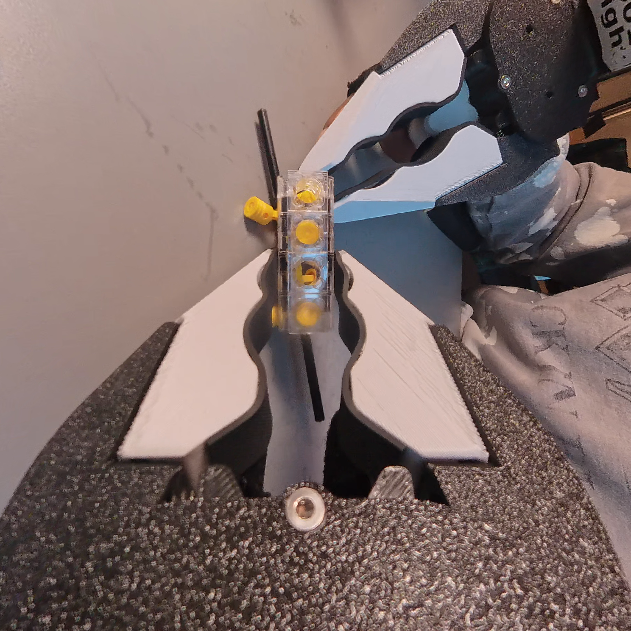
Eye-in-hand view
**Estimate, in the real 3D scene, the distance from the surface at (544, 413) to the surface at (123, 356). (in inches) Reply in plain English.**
About 11.8 in, straight-line.

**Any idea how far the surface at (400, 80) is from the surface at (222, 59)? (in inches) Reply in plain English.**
They're about 3.2 in apart.

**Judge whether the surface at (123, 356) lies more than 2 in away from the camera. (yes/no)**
yes

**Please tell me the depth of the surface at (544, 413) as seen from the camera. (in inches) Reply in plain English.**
About 10.9 in.

